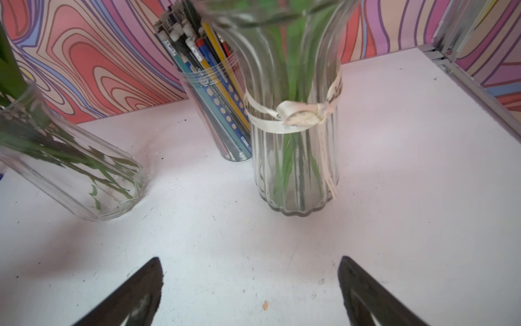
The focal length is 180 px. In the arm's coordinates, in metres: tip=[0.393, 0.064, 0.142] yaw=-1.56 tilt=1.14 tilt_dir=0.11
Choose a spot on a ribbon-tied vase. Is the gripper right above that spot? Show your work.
Ribbon-tied vase: at (295, 158)
Where the gripper would land: (278, 292)
Gap right in the image ~ 0.033 m
Gap up in the image ~ 0.083 m
Image right, in the arm's axes = (cos(yaw), sin(yaw)) = (cos(-1.56), sin(-1.56)) = (0.011, -1.000)
Image up, in the arm's axes = (-sin(yaw), cos(yaw)) = (1.000, 0.011)
Move = gap right * image right + gap up * image up = 0.033 * (0.011, -1.000) + 0.083 * (1.000, 0.011) = (0.083, -0.032) m
New position = tip + move = (0.393, 0.064) + (0.083, -0.032) = (0.476, 0.032) m
Length of the move = sqrt(0.083**2 + (-0.032)**2) = 0.089 m
Lined up (within 0.02 m)? 0.089 >= 0.02, so no
